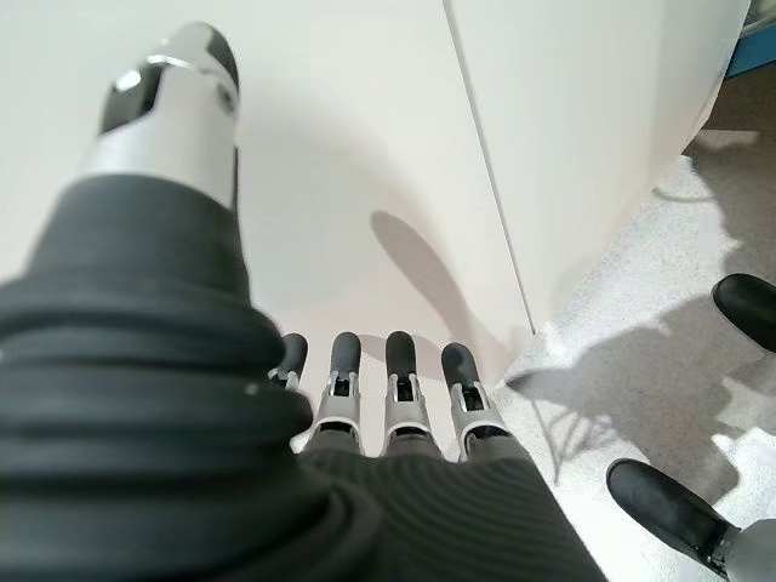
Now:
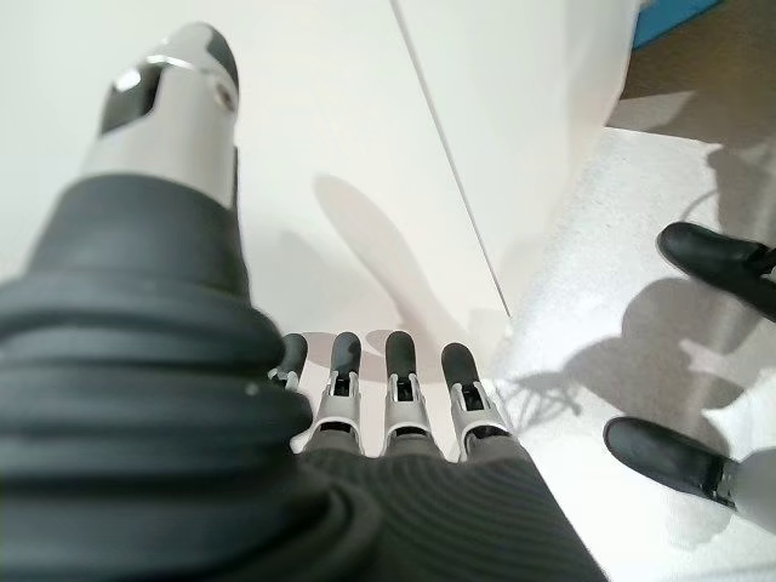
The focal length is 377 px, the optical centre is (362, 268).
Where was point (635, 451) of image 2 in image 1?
[636, 497]
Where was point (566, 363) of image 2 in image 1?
[585, 393]
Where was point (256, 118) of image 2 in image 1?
[290, 100]
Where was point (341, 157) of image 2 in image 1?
[370, 147]
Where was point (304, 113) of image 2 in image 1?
[339, 101]
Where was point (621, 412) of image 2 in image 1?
[631, 455]
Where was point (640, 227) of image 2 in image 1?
[699, 269]
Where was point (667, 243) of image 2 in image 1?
[722, 295]
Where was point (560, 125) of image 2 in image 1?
[625, 147]
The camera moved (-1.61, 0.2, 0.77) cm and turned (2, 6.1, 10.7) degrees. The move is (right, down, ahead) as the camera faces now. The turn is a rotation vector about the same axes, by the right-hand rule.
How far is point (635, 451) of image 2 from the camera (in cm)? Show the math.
Match in image 1: (636, 497)
Lens distortion: too large to triangulate
Estimated depth ≈ 50.6 cm
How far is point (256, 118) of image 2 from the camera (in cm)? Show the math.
Match in image 1: (290, 100)
Lens distortion: small
Without the rotation = (290, 100) rotated by (-2, -6.1, -10.7) degrees = (219, 131)
Parallax in x = 219 - 256 = -37 px
Pixels from centre = 219 - 362 = -143 px
Depth = (focal length · move right - pixels from centre · move ahead) / parallax = (377 · (-1.61) - (-143) · 0.77) / (-37) = (-606.97 - (-110.11)) / (-37) = -496.86 / (-37) = 13.4 cm
